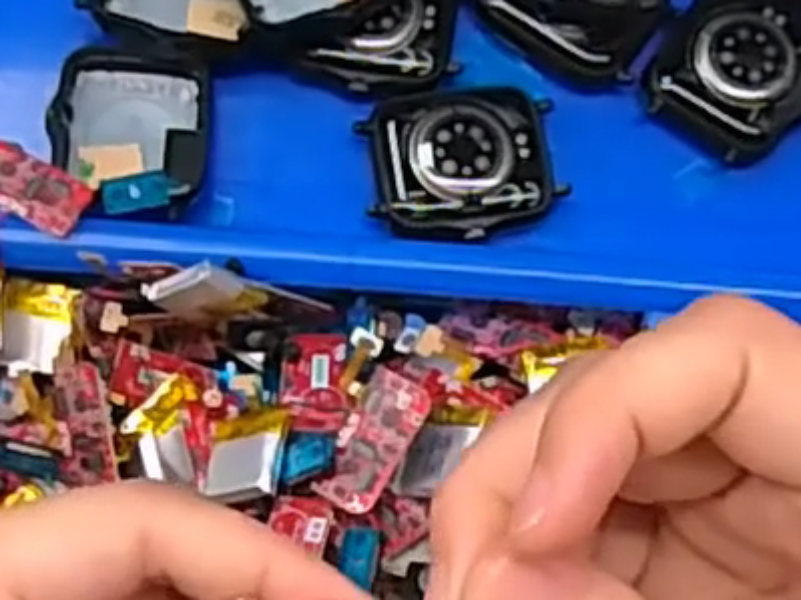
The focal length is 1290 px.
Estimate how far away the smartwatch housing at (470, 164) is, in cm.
30.7
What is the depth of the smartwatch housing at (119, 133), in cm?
30.8
